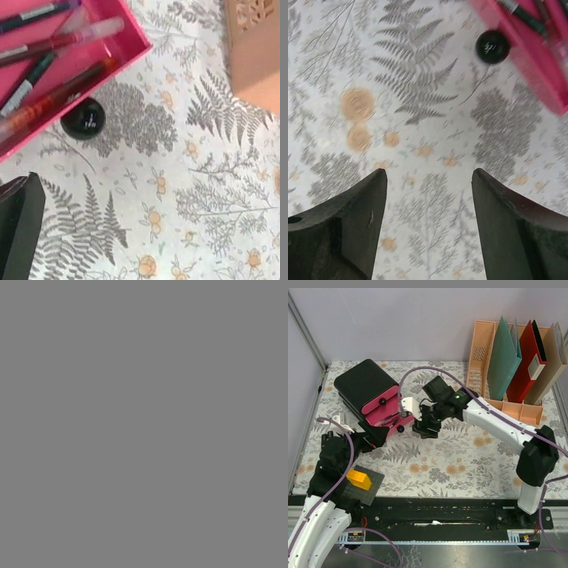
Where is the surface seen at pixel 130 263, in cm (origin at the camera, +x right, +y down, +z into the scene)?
(-0.7, 10.3, 37.5)

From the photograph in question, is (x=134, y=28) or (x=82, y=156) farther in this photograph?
(x=82, y=156)

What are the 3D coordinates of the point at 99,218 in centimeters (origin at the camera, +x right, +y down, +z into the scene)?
(-3.3, 6.5, 37.3)

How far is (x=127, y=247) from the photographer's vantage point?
1.242 feet

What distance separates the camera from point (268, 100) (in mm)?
542

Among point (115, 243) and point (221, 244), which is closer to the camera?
point (115, 243)

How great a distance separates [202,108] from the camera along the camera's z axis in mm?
494

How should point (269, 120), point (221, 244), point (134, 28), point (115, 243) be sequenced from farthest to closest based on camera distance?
1. point (269, 120)
2. point (221, 244)
3. point (115, 243)
4. point (134, 28)

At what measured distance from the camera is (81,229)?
36.1 centimetres

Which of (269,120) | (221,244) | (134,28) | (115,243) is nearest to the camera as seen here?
(134,28)

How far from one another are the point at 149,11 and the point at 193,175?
0.628ft

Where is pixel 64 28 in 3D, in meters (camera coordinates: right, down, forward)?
(-0.054, -0.081, 0.321)

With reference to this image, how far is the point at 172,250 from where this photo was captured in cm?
40.5

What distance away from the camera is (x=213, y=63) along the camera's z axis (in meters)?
0.534

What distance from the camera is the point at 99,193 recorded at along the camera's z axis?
0.381m

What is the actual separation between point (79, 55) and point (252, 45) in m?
0.273

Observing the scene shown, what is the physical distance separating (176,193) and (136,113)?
0.086 meters

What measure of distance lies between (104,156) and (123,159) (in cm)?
2.0

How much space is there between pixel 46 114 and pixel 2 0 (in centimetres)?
8.6

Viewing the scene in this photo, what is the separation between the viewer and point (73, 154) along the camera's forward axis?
37.8 centimetres

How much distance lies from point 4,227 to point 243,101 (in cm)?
46.2

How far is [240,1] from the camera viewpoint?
0.572 meters
